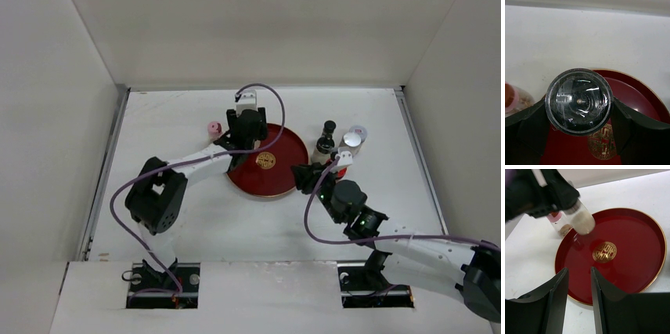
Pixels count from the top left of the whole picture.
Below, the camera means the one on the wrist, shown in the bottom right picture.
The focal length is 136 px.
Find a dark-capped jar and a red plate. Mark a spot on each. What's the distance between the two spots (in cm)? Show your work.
Dark-capped jar: pixel (582, 220), depth ≈ 35.8 cm
Red plate: pixel (635, 237), depth ≈ 36.4 cm
Offset across the image ≈ 14.8 cm
Depth offset = 36.4 − 35.8 = 0.6 cm
Total distance = √(offset across the image² + depth offset²) = √(14.8² + 0.6²) = 14.8 cm
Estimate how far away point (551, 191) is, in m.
0.235
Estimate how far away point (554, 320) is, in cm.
7.8
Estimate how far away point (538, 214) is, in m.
0.268
